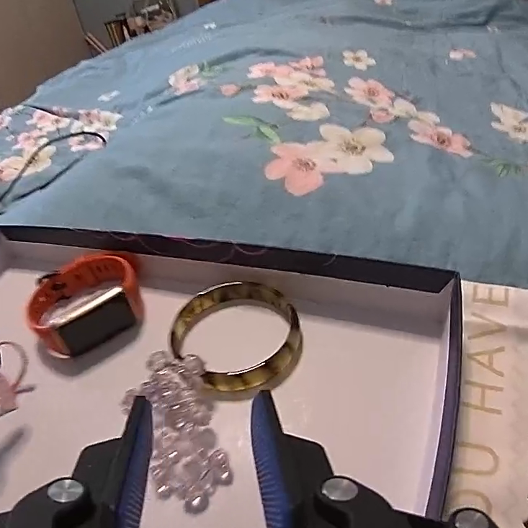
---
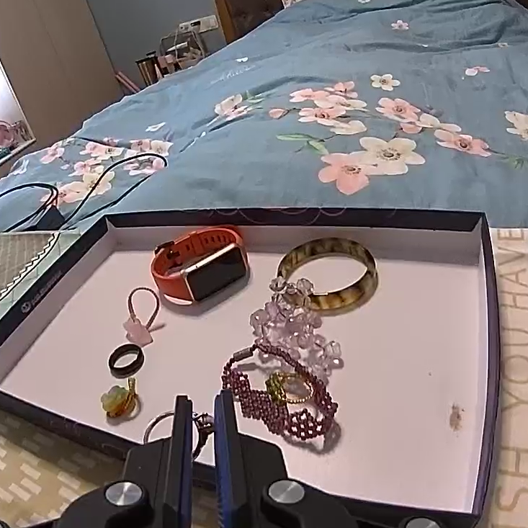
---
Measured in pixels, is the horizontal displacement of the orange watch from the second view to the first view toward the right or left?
left
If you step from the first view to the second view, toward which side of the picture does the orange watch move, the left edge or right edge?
right edge
